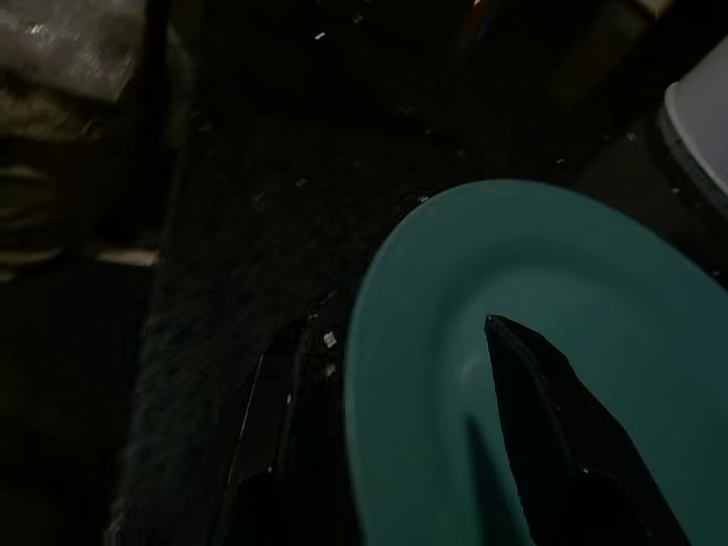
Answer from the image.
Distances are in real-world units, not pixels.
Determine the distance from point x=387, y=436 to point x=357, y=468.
approximately 0.012 meters
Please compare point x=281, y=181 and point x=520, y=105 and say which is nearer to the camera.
point x=281, y=181
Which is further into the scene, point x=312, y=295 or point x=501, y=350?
point x=312, y=295
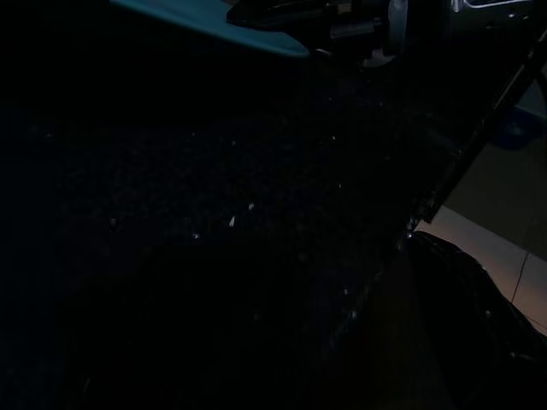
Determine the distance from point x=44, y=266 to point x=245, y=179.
approximately 0.078 meters
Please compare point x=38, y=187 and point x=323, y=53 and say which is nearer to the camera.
point x=38, y=187
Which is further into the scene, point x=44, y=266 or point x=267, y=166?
point x=267, y=166
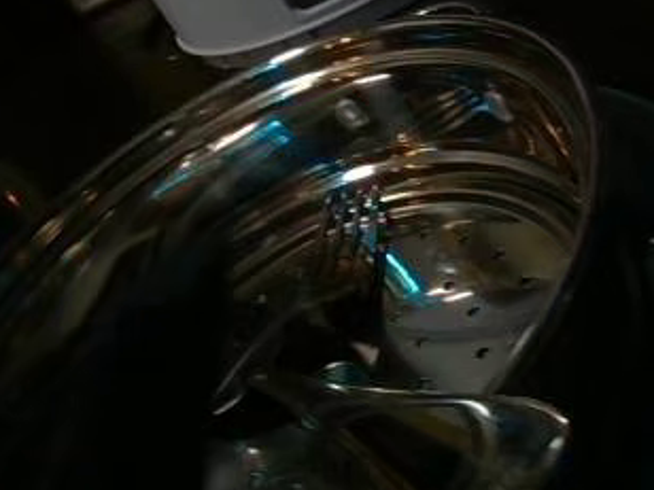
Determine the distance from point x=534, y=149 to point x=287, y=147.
approximately 0.067 meters
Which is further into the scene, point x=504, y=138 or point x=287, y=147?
point x=287, y=147
